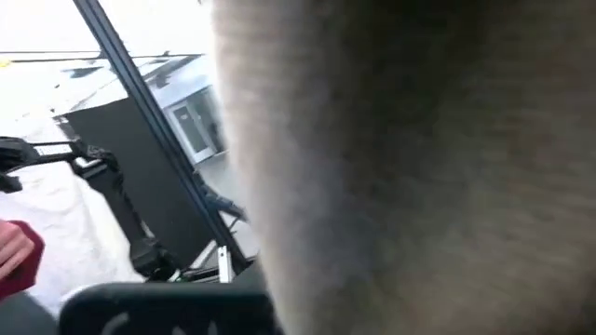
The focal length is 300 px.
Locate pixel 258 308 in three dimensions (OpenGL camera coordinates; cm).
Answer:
(-0.5, -1.6, -3.6)

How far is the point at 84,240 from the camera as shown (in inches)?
60.99

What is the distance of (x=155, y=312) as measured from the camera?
0.036 metres

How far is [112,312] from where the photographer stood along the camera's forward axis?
1.43 inches

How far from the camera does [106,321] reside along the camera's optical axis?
0.121ft

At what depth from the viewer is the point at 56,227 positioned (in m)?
1.541

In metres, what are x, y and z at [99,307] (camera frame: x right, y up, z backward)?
(-0.024, -0.016, -0.036)

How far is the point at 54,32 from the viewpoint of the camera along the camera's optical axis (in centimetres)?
159.3

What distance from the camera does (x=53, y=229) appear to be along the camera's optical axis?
153.6cm

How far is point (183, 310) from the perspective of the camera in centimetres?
3.6

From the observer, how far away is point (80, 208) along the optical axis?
157.5 cm
